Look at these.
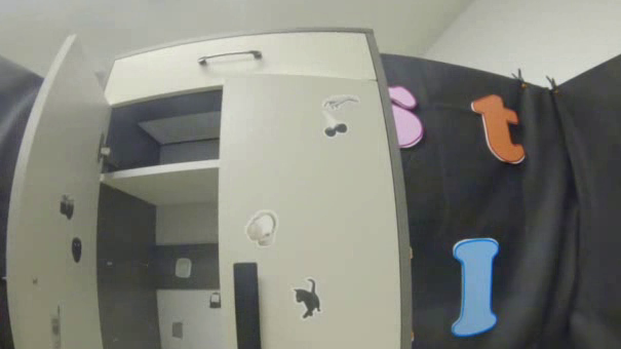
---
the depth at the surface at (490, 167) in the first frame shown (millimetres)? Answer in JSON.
{"value_mm": 926}
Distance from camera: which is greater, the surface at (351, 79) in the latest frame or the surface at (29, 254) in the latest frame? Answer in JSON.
{"value": "surface at (351, 79) in the latest frame"}
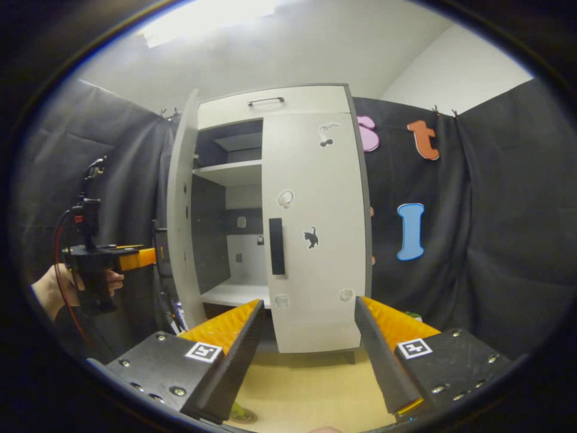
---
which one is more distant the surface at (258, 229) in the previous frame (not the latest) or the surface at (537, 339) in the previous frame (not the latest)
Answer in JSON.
{"value": "surface at (537, 339) in the previous frame (not the latest)"}
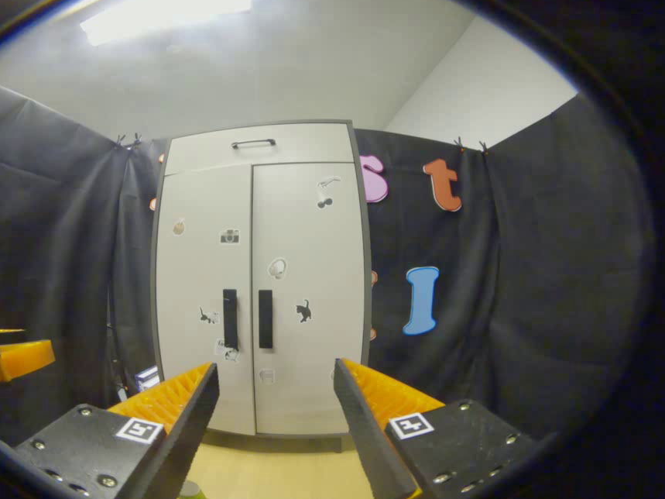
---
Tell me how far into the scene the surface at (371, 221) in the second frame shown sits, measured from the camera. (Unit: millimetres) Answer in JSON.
{"value_mm": 812}
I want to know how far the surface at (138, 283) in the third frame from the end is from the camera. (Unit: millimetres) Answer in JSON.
{"value_mm": 594}
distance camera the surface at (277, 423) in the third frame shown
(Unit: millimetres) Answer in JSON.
{"value_mm": 465}
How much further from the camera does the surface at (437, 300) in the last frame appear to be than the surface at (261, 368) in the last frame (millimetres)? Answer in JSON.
{"value_mm": 515}
